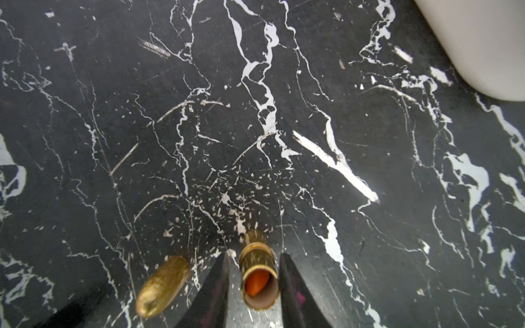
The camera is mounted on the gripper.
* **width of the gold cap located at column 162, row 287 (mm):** 18
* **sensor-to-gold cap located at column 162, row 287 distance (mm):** 99
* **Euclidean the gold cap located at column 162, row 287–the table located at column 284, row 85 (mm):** 149
